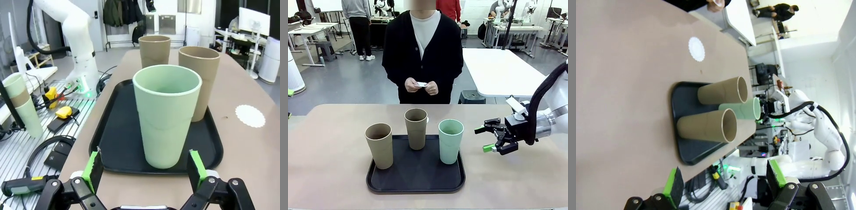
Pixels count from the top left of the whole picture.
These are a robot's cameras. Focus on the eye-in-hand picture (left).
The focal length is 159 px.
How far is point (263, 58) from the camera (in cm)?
223.6
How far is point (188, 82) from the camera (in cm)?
21.6
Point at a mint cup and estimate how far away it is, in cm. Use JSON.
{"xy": [167, 114], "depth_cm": 18.0}
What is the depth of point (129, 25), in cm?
363.5
